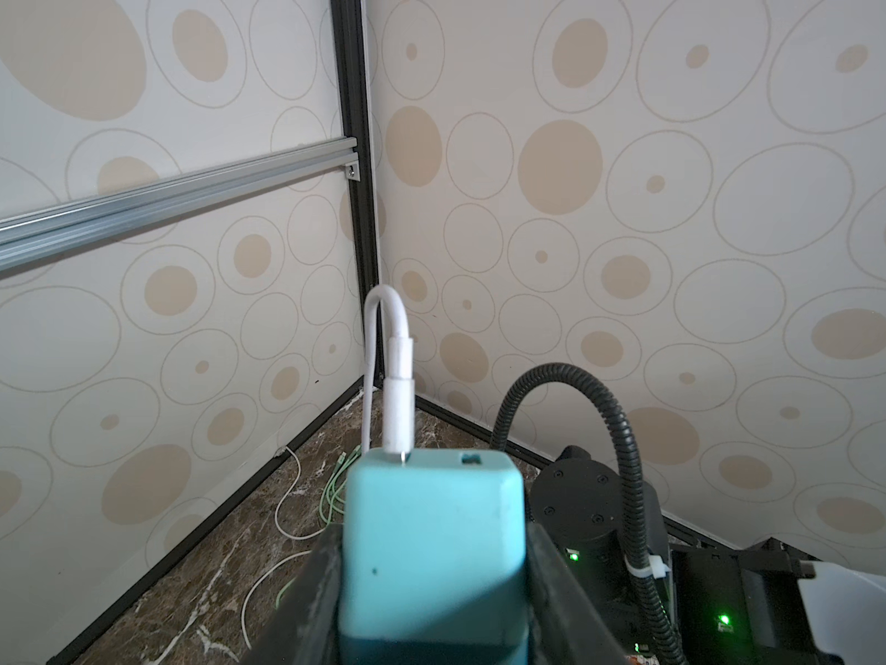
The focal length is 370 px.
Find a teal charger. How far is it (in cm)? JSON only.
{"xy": [434, 601], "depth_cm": 7.5}
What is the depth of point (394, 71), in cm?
53.1
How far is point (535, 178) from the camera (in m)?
0.49
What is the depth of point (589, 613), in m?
0.06
